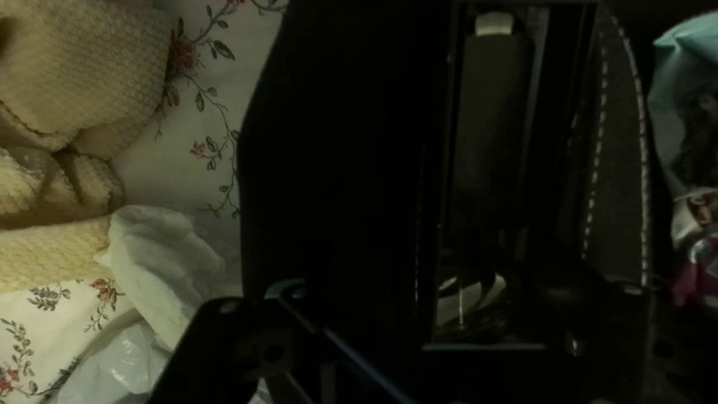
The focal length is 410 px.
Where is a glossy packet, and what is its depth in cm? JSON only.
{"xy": [681, 111], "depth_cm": 17.6}
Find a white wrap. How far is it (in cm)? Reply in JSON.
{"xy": [160, 252], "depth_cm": 22.1}
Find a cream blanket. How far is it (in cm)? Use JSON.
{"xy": [95, 73], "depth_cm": 21.6}
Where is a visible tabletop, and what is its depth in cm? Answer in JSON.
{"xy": [204, 129], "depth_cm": 26.5}
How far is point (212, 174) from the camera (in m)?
0.27
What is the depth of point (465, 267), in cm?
18.6
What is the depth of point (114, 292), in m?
0.29
